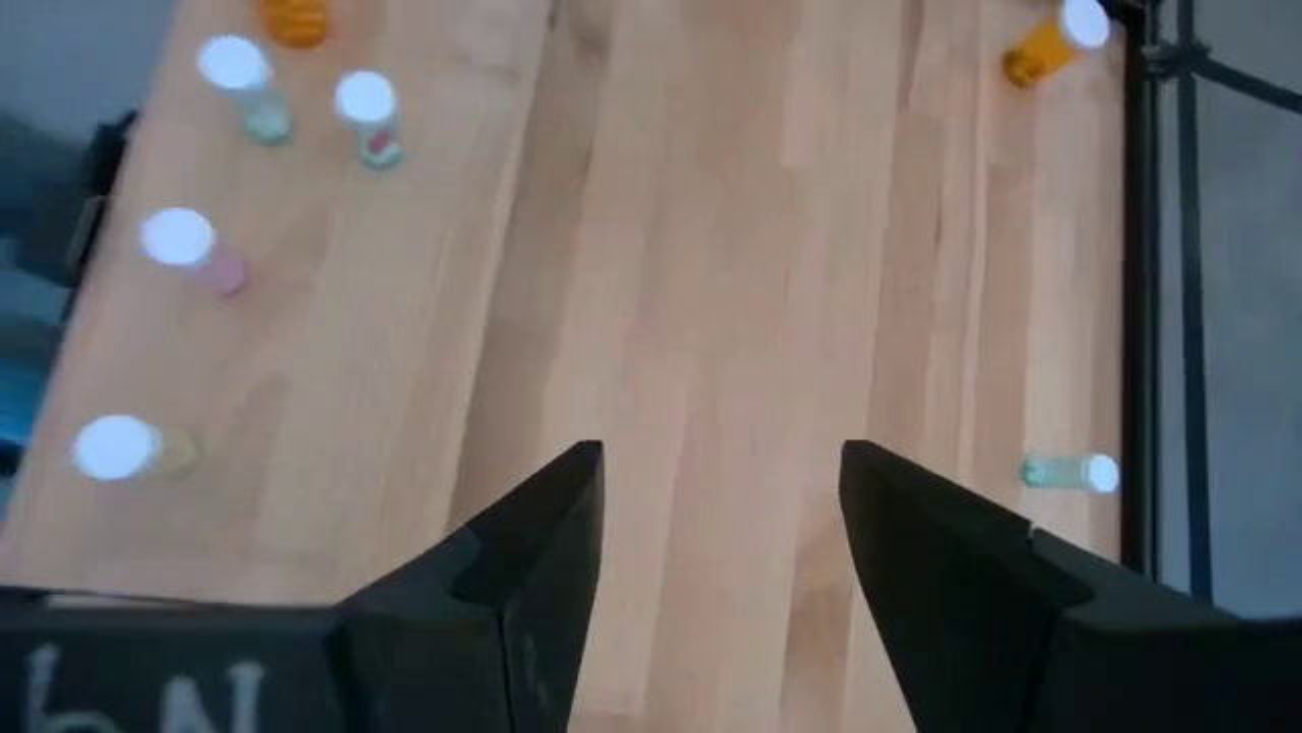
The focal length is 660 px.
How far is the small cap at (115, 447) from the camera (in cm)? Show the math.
Actual span ≈ 2.6 cm
Edges: (115, 416), (115, 479)
Span in pixels = 479 − 416 = 63 px
Depth = focal length × actual span / span in pixels = 660 × 2.6 / 63 = 27.2 cm
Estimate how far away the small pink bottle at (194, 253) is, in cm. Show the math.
Actual span ≈ 2.2 cm
Edges: (186, 270), (209, 225)
Span in pixels = √((209 − 186)² + (270 − 225)²) = 51 px
Depth = focal length × actual span / span in pixels = 660 × 2.2 / 51 = 28.5 cm
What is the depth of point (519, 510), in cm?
8.0
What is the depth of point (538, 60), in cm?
41.6
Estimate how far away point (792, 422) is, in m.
0.471
